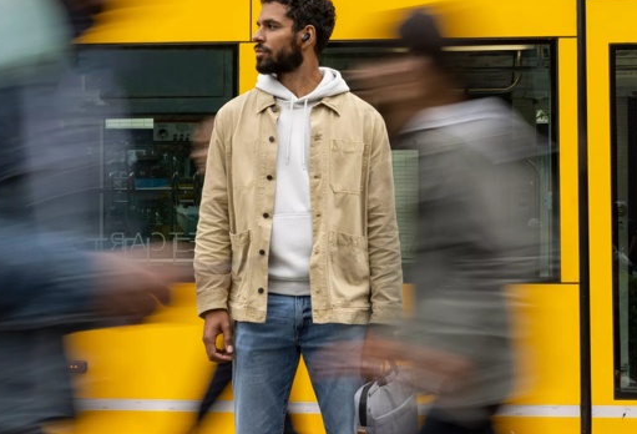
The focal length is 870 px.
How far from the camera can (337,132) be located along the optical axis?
8.08ft

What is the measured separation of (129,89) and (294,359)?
5.66 ft

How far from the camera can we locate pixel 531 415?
11.8ft

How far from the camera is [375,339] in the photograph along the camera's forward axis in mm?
2433

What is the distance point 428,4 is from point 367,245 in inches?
60.6

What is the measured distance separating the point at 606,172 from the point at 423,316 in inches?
61.0

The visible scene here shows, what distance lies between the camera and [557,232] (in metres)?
3.62

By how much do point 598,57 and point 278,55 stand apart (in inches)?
67.4

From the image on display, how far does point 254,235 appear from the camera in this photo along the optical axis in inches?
95.2

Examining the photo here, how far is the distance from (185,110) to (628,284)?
2005 mm

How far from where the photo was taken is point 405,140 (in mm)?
2765

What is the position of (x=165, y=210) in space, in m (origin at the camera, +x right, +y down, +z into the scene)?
(-0.65, -0.03, 3.71)

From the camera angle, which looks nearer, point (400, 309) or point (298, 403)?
point (400, 309)

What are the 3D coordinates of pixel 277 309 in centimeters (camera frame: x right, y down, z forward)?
(-12, 26, 244)

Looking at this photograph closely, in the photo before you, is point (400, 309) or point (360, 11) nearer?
point (400, 309)

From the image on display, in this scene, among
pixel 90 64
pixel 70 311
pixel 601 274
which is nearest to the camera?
pixel 70 311

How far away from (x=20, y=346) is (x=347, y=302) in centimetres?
120

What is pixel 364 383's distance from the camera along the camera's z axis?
247 centimetres

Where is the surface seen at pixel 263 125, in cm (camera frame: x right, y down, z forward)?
(-16, -26, 250)

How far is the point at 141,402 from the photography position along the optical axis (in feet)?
12.1

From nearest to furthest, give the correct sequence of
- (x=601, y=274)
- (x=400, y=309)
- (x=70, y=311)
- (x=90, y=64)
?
(x=70, y=311) → (x=90, y=64) → (x=400, y=309) → (x=601, y=274)

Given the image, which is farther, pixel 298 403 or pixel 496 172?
pixel 298 403

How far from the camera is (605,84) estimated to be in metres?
3.65
